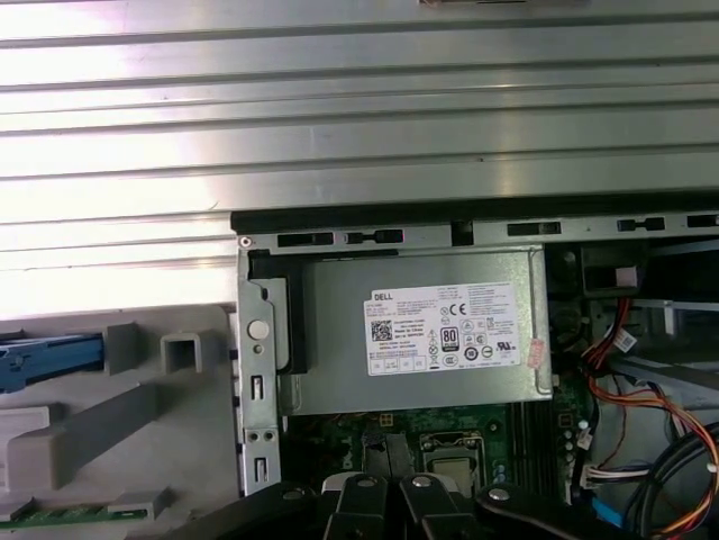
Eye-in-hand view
What's nearer the camera in this picture, the surface at x=267, y=398 or the surface at x=124, y=370?
1: the surface at x=124, y=370
2: the surface at x=267, y=398
Answer:
2
Compute the depth of the surface at x=620, y=339 in camera coordinates.
1: 23.4 inches
2: 13.0 inches
Answer:
2
Between the surface at x=36, y=37 and the surface at x=318, y=209, which is nearer the lens?
1: the surface at x=318, y=209
2: the surface at x=36, y=37
Answer:
1
Estimate the camera's range to the surface at x=194, y=399.
1: 29.6 inches
2: 14.6 inches
3: 60.3 inches
Answer:
2
